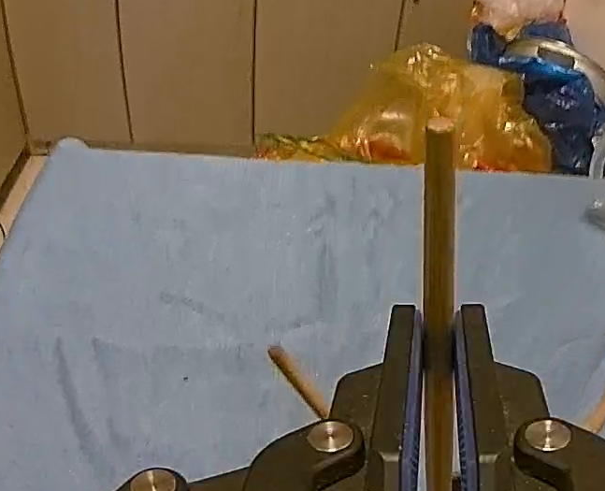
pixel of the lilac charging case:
not found
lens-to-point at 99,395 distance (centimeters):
37.4
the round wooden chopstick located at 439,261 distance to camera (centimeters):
11.0
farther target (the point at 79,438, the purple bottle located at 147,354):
not visible
